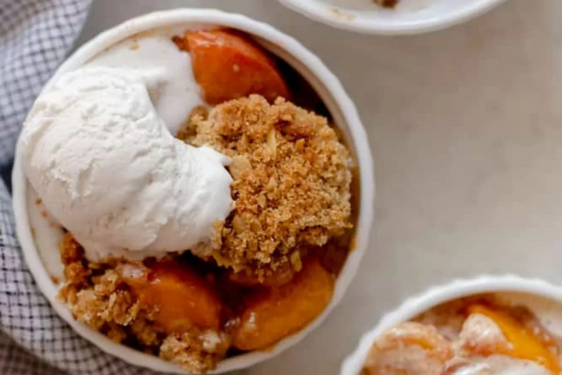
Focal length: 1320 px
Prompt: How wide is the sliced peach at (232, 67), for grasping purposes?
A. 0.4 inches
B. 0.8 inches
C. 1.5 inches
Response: B

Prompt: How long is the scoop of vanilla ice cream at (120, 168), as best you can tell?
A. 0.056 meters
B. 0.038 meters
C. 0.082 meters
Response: A

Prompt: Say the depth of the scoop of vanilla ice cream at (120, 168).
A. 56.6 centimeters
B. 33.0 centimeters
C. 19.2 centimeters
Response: B

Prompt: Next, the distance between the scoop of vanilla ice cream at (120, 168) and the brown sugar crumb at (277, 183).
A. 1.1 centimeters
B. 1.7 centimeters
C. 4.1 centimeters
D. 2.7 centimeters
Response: C

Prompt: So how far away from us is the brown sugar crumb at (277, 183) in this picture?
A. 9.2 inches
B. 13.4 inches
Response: B

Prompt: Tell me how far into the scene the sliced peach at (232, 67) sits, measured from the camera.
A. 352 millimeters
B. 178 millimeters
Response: A

